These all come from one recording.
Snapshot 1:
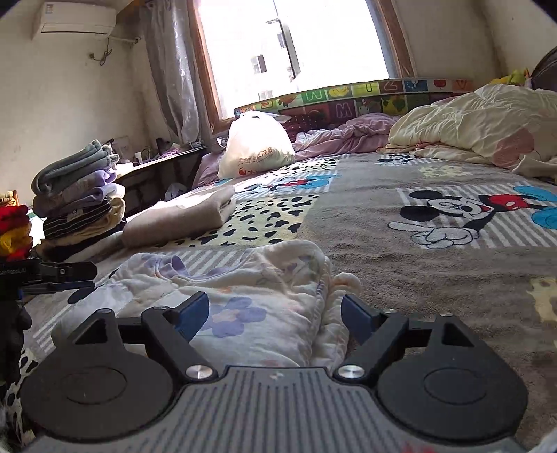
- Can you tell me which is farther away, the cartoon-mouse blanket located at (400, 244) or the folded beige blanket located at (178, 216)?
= folded beige blanket
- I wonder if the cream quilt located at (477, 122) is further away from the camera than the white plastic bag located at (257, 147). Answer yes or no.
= No
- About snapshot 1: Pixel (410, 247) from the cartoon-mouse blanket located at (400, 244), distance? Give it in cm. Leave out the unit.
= 1.7
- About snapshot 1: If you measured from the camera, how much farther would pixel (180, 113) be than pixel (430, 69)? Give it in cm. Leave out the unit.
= 58.1
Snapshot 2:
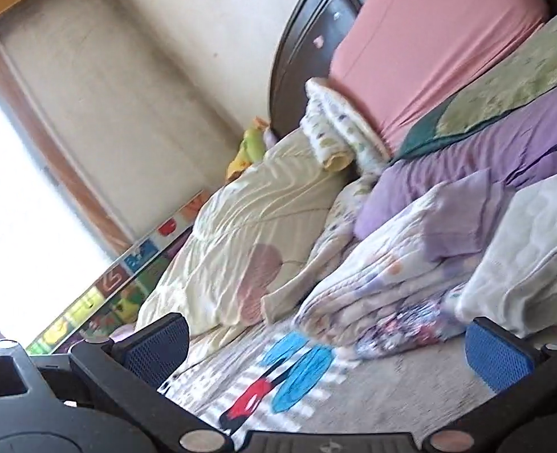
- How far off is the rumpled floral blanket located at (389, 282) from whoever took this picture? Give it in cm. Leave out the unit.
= 36.0
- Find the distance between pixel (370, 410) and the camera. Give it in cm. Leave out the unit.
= 32.9
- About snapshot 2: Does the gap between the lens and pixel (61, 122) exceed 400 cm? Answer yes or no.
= No
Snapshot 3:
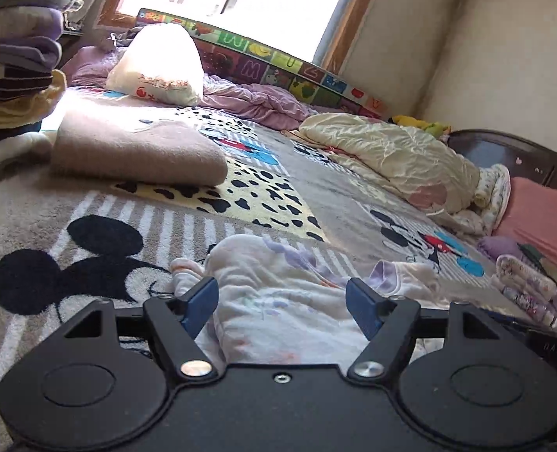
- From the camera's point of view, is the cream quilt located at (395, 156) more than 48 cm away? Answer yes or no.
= Yes
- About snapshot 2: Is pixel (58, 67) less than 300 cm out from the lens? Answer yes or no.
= Yes
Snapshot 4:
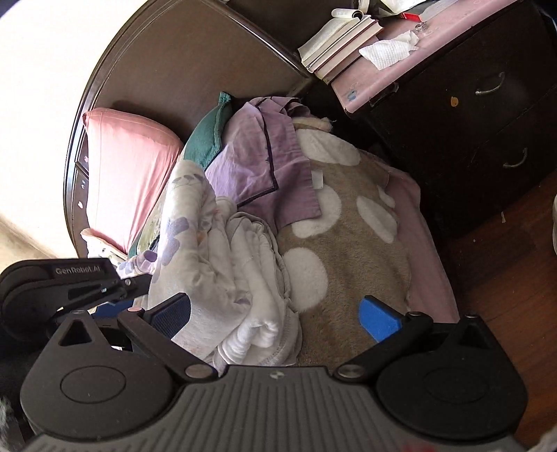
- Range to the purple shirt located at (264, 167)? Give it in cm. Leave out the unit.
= 28.9
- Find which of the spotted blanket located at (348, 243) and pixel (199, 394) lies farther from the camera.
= spotted blanket located at (348, 243)
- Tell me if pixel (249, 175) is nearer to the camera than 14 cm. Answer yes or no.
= No
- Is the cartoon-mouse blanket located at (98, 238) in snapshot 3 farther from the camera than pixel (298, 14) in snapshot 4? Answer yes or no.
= No
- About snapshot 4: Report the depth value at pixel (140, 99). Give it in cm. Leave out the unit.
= 56.9
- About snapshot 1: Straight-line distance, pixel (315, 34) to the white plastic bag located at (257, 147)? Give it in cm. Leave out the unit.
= 113.4
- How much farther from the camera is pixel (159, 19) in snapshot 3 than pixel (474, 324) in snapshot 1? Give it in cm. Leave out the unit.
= 108.0
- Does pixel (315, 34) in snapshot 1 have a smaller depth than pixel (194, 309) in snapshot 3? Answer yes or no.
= No
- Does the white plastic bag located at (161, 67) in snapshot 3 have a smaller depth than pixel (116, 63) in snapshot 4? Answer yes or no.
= No
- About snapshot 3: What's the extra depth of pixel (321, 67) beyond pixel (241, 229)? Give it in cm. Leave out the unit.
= 135.6
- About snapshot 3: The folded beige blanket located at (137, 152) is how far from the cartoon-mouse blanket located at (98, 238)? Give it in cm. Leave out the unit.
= 14.7
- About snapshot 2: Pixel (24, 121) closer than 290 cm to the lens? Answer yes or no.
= Yes
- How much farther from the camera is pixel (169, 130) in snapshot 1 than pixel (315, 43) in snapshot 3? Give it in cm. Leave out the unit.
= 30.6
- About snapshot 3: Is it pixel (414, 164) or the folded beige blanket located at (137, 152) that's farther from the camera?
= pixel (414, 164)
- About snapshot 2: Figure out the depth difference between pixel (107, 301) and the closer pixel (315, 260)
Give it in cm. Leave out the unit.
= 95.8
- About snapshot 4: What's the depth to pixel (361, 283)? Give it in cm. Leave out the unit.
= 20.1
